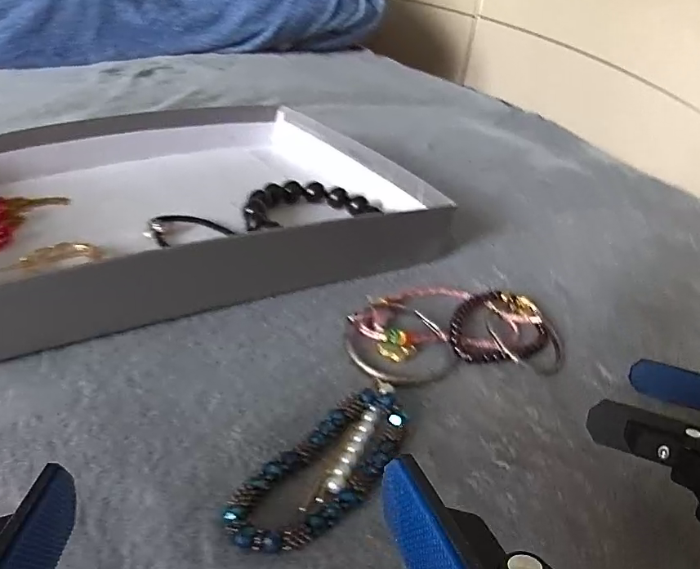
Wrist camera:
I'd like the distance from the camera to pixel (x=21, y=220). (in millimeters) 242 millimeters.
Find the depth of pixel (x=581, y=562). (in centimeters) 14.3 centimeters.
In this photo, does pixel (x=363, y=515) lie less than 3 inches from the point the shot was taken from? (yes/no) No.
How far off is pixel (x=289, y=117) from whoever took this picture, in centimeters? 39.0 centimeters.
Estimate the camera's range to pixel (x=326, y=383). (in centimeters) 19.1 centimeters.
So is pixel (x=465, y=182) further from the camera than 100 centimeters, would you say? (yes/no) No.
